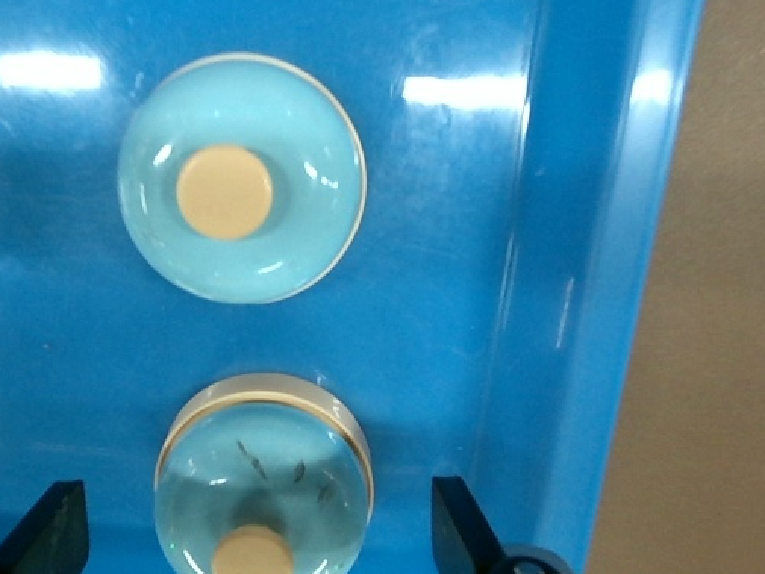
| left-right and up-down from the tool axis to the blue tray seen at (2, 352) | 8 cm to the left / 3 cm up |
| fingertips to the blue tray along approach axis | 2 cm |
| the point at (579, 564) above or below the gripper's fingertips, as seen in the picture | below |
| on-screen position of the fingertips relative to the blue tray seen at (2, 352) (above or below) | below |
